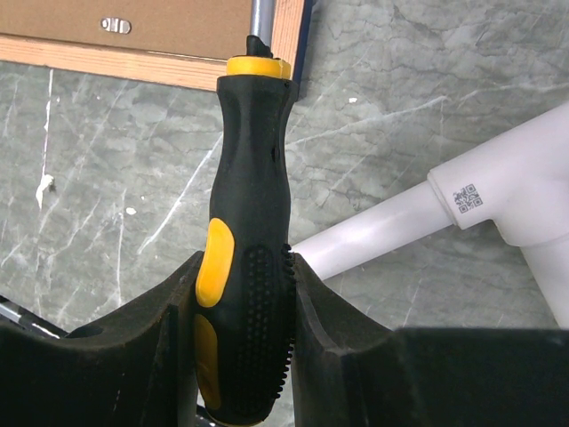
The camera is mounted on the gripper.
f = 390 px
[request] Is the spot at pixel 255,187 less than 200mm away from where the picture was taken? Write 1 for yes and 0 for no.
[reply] 1
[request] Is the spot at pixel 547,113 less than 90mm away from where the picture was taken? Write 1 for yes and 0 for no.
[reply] 0
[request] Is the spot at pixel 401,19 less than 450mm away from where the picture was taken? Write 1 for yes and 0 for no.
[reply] 1
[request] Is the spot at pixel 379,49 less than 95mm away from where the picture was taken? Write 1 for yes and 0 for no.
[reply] 0
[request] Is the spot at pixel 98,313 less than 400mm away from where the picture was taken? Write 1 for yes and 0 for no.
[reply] 1
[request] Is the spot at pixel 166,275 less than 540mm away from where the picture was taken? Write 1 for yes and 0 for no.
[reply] 1
